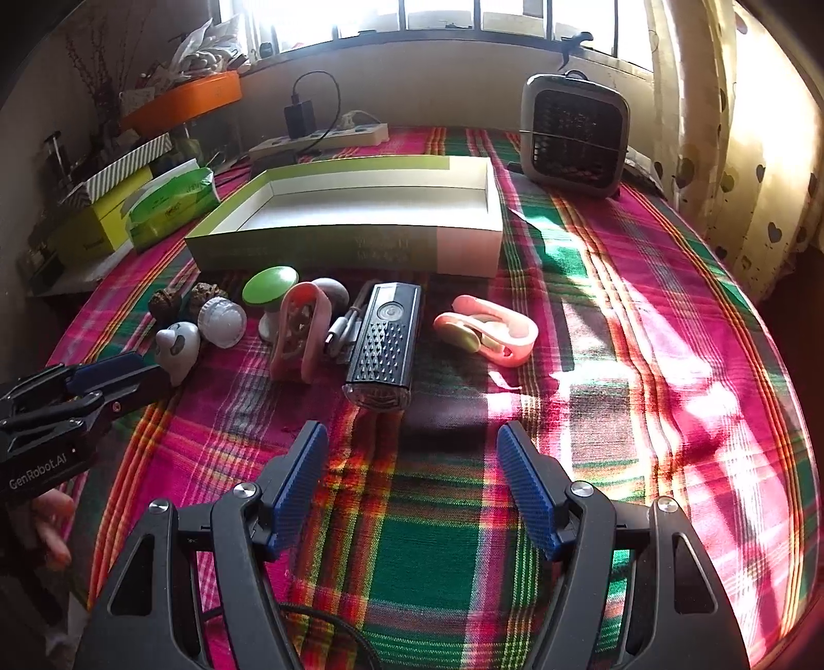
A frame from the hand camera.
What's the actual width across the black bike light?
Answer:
The width of the black bike light is 2.5 cm.
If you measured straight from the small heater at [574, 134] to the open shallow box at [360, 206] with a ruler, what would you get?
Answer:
The direct distance between the small heater and the open shallow box works out to 22.9 cm.
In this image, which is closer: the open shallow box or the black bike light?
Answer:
Between the open shallow box and the black bike light, the one that comes first in depth is the black bike light.
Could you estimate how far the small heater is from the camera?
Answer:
Along the camera's viewing axis, the small heater is 23.4 cm out.
